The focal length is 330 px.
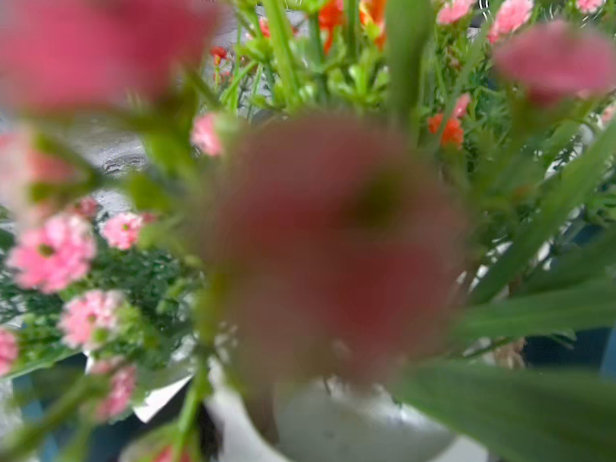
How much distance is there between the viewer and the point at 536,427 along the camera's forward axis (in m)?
0.058

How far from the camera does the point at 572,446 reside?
5.3 cm

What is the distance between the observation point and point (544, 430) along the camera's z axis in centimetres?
5.7

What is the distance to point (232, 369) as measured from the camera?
9.6cm

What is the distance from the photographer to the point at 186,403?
0.085m

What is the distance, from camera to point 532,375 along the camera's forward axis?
2.46 inches

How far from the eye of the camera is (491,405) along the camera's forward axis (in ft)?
0.215

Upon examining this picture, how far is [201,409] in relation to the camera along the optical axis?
8.6 centimetres

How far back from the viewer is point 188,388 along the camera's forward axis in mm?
94
